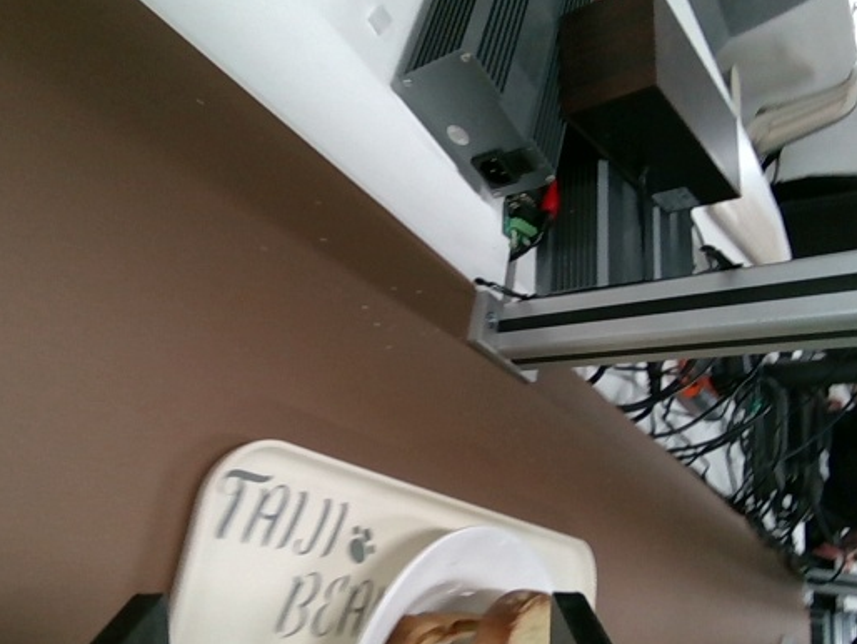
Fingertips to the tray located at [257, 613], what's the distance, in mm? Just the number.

153

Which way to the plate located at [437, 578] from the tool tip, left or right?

right

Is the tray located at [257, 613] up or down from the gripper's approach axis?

down

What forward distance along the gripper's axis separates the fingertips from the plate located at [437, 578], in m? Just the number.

0.206

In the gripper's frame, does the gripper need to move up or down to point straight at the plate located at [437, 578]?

down

